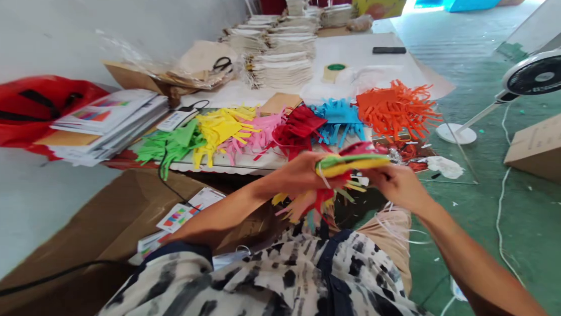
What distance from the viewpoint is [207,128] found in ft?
1.756

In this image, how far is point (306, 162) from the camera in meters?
0.237

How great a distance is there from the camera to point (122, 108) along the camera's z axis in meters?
0.625

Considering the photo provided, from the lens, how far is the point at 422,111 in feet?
1.429

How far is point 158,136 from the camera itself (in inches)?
25.06

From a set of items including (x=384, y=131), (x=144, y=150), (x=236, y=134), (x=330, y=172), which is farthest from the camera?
(x=144, y=150)

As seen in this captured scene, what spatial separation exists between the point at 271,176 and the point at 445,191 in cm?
148.9

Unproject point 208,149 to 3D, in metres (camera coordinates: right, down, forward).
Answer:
(-0.220, -0.038, 0.534)

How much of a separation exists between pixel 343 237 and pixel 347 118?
503 millimetres

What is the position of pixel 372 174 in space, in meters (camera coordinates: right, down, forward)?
(0.162, 0.038, 0.258)

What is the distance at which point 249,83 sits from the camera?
696 mm

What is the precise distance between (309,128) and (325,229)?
17.41 inches

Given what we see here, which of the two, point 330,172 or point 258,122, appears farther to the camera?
point 258,122

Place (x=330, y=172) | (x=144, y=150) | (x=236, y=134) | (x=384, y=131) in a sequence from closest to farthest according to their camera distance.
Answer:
(x=330, y=172)
(x=384, y=131)
(x=236, y=134)
(x=144, y=150)

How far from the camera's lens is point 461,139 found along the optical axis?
1101mm

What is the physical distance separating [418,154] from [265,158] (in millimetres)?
1107

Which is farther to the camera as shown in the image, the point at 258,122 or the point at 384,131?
the point at 258,122

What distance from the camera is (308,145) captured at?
454 millimetres

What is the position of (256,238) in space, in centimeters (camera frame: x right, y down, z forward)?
(-9.0, 41.3, 66.9)

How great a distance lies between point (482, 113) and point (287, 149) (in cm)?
160.3

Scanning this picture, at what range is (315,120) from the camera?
46.3cm

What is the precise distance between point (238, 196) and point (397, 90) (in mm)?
685

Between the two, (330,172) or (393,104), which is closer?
(330,172)
